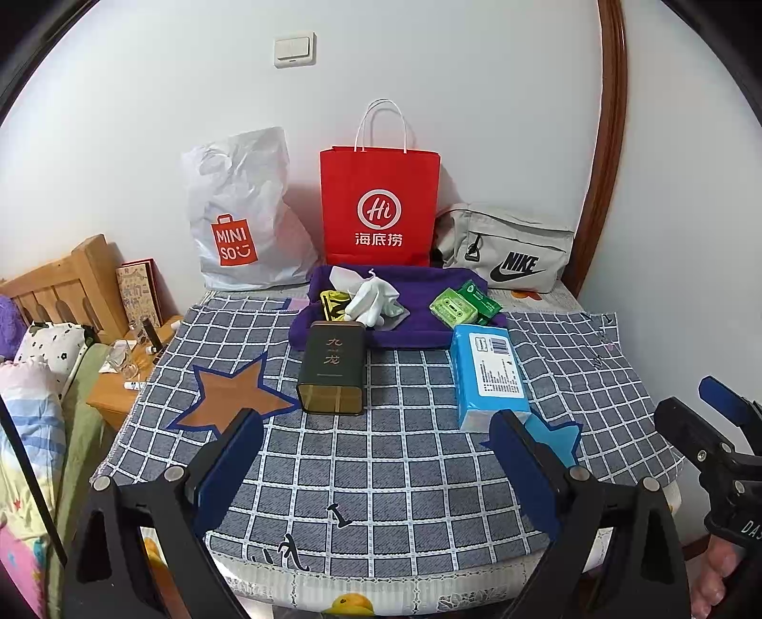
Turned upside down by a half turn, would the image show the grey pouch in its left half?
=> yes
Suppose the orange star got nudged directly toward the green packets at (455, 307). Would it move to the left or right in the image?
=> right
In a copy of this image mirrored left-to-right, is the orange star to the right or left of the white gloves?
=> right
